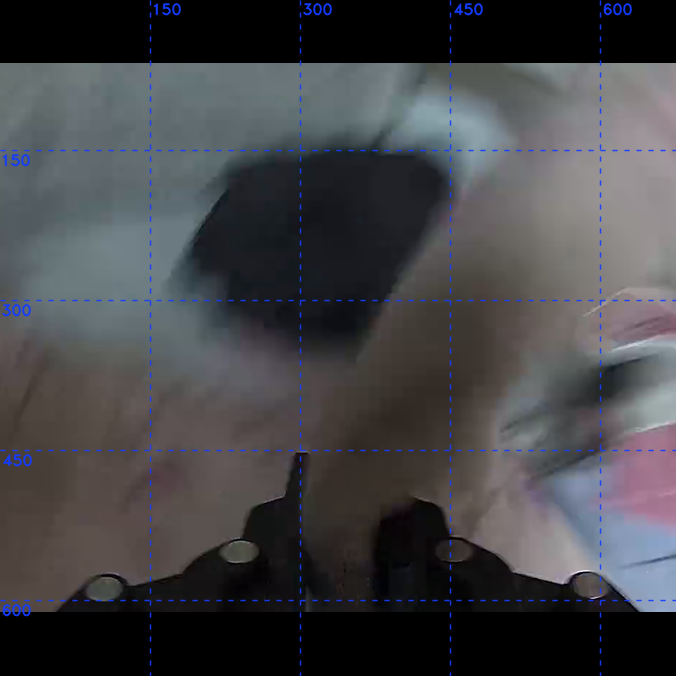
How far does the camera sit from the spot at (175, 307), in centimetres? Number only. 46.5
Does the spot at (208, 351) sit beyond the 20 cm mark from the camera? Yes
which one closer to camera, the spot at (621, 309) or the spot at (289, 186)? spot at (621, 309)
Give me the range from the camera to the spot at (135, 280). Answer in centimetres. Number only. 47.5
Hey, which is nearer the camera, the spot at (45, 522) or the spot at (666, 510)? spot at (45, 522)
